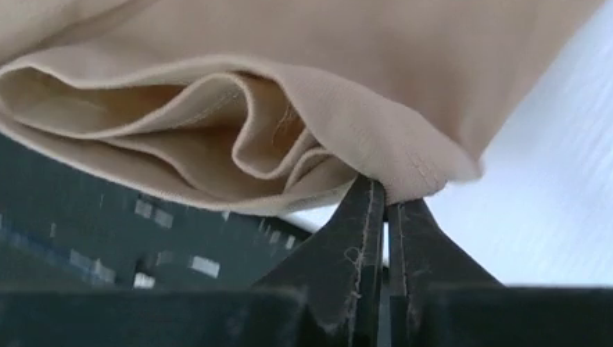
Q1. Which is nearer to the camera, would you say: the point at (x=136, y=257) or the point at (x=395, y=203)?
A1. point at (x=395, y=203)

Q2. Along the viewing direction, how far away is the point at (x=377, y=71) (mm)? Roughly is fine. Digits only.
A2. 215

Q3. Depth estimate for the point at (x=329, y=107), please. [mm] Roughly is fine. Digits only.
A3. 133

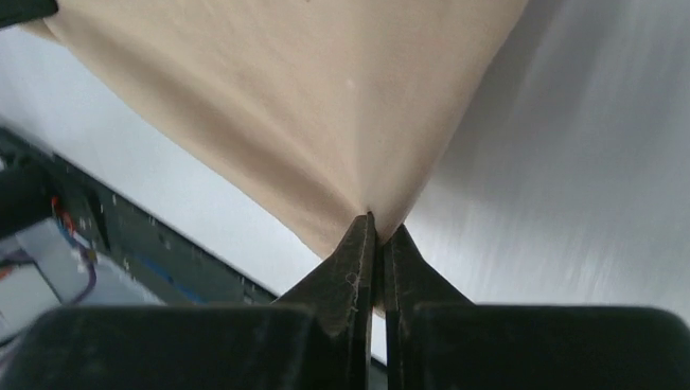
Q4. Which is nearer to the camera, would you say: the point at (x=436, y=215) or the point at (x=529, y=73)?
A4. point at (x=529, y=73)

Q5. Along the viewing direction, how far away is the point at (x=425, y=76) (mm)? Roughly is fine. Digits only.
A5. 128

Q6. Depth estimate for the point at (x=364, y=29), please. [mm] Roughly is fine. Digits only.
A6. 133

